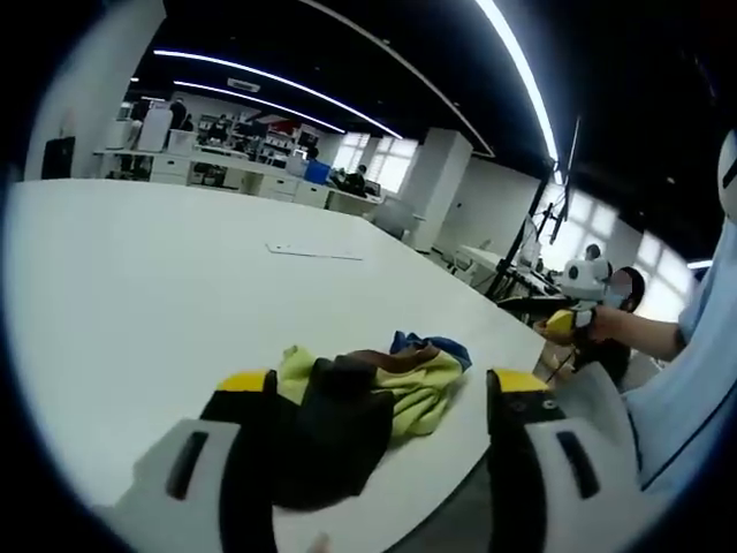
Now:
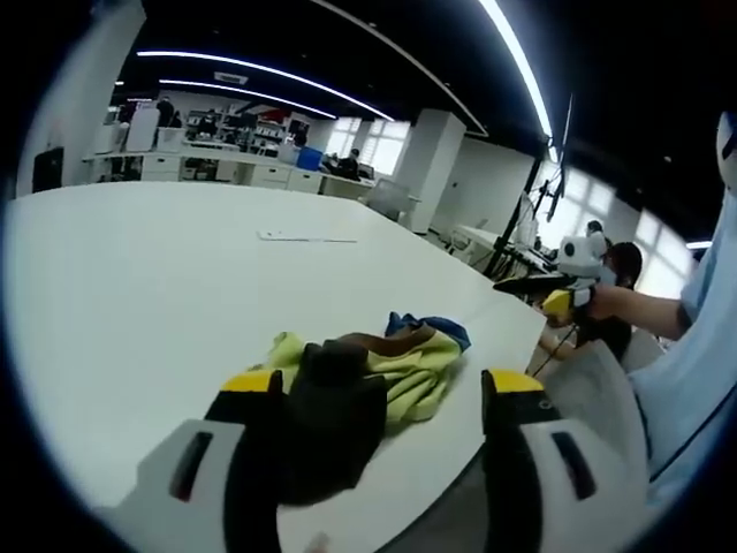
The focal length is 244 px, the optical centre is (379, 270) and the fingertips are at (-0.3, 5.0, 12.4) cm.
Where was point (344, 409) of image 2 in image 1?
[354, 421]
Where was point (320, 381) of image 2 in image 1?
[330, 394]
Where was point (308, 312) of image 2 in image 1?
[315, 327]
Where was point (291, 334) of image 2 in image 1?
[302, 348]
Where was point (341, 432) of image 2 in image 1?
[350, 442]
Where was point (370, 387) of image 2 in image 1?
[378, 401]
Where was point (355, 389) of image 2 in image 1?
[363, 402]
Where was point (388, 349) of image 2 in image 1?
[394, 366]
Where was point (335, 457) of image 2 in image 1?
[341, 467]
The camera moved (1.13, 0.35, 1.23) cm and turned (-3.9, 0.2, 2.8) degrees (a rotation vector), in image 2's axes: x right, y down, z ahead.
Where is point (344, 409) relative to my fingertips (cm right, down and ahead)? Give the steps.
Same point in image 1: (354, 421)
Lens distortion: noticeable, but triangulation still works here
Corrected for the turn = (354, 421) rotated by (3.9, -0.2, -2.8) degrees = (361, 400)
Shift in x = 361 − 344 = 17 px
Pixels from centre = 361 − 379 = -18 px
Depth = (focal length × move right − pixels from centre × move ahead) ÷ shift = (244 × 1.13 − (-18) × 1.23) ÷ 17 = (275.72 − (-22.14)) ÷ 17 = 297.86 ÷ 17 = 17.5 cm
Right of the camera ≈ -2.9 cm
Down from the camera ≈ 11.4 cm
Offset = (right, down, depth) − fingertips = (-2.9, 11.4, 17.5) − (-0.3, 5.0, 12.4) = (-2.6, 6.4, 5.1) cm
If I closed now, would that point be between the fingertips? no
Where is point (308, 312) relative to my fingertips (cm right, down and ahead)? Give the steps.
Same point in image 1: (315, 327)
Lens distortion: small
Corrected for the turn = (315, 327) rotated by (3.9, -0.2, -2.8) degrees = (317, 313)
Shift in x = 317 − 308 = 9 px, too small to triangulate
Estimated depth ≈ 35.3 cm
Right of the camera ≈ -10.9 cm
Down from the camera ≈ 6.4 cm
Offset = (right, down, depth) − fingertips = (-10.9, 6.4, 35.3) − (-0.3, 5.0, 12.4) = (-10.6, 1.4, 22.9) cm
If I closed now, would that point be between the fingertips? no
